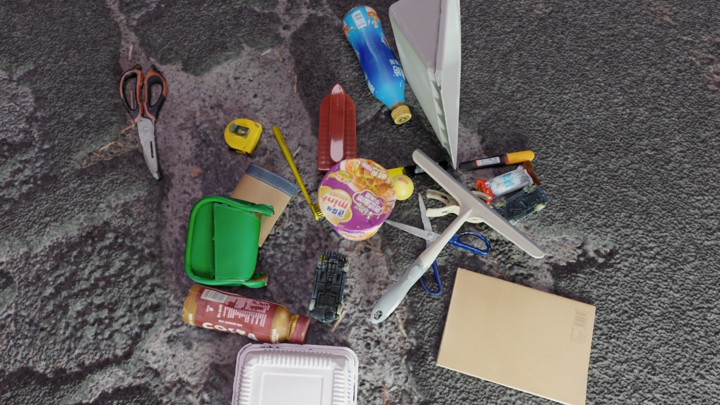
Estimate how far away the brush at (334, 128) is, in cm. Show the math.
Opposite edges: (336, 83), (336, 163)
Physical size across the view ≈ 12.8 cm
Apparent size = 163 - 83 = 80 px
Focal length ≈ 520 px
Distance from the camera = focal length · physical size / apparent size = 520 · 12.8 / 80 = 83.2 cm
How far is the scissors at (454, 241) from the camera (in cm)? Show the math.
Opposite edges: (479, 191), (431, 295)
Physical size across the view ≈ 17.7 cm
Apparent size = √((479 - 431)² + (295 - 191)²) = 115 px
Distance from the camera = focal length · physical size / apparent size = 520 · 17.7 / 115 = 80.0 cm
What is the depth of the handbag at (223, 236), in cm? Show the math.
Opposite edges: (227, 196), (227, 286)
Physical size across the view ≈ 13.0 cm
Apparent size = 286 - 196 = 90 px
Distance from the camera = focal length · physical size / apparent size = 520 · 13.0 / 90 = 75.1 cm
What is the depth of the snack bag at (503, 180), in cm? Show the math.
Opposite edges: (476, 190), (532, 168)
Physical size across the view ≈ 9.7 cm
Apparent size = √((532 - 476)² + (190 - 168)²) = 60 px
Distance from the camera = focal length · physical size / apparent size = 520 · 9.7 / 60 = 84.1 cm
